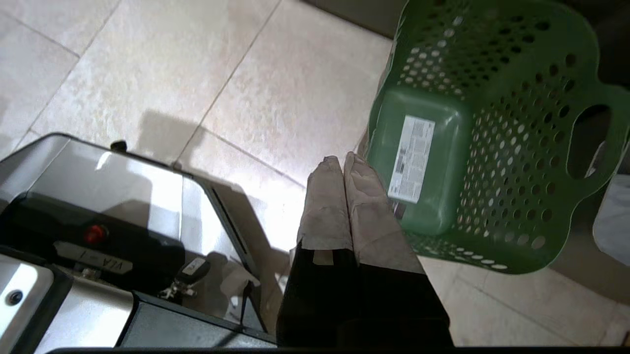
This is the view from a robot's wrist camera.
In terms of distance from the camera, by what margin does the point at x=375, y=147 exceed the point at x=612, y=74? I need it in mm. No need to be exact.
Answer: 278 millimeters
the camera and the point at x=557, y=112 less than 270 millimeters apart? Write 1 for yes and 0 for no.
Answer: 0
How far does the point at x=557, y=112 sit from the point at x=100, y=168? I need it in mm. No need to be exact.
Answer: 711 millimeters
